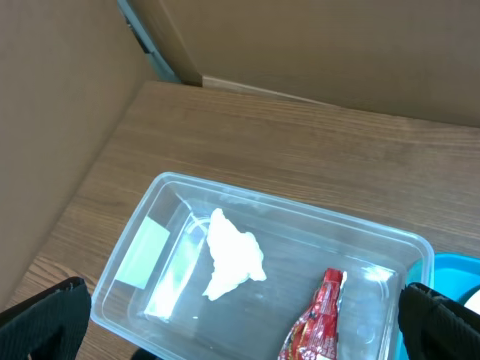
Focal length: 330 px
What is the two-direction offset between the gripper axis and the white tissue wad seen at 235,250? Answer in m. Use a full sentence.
The sideways and vertical offset from the gripper's axis to the white tissue wad seen at 235,250 is 0.012 m to the left and 0.176 m down.

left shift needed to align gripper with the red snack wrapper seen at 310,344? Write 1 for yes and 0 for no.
0

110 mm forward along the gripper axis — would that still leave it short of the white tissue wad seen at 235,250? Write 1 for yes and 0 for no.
1

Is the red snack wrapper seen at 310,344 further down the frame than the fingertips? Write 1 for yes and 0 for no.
1.

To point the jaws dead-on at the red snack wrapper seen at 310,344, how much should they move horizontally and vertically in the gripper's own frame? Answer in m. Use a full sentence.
The sideways and vertical offset from the gripper's axis to the red snack wrapper seen at 310,344 is 0.069 m to the right and 0.235 m down.

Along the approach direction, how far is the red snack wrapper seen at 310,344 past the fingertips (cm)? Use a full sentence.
The forward distance from the fingertips along the tool axis to the red snack wrapper seen at 310,344 is 16.2 cm.

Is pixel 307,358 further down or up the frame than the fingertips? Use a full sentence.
In the frame, pixel 307,358 appears further down.

